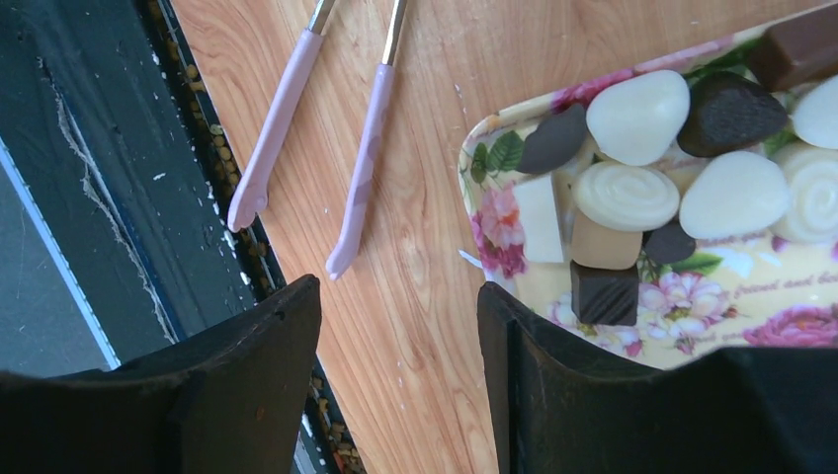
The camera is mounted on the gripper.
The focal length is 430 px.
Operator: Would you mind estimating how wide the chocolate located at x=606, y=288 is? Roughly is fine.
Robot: 27 mm
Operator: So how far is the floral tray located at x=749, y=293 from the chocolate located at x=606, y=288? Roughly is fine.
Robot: 60 mm
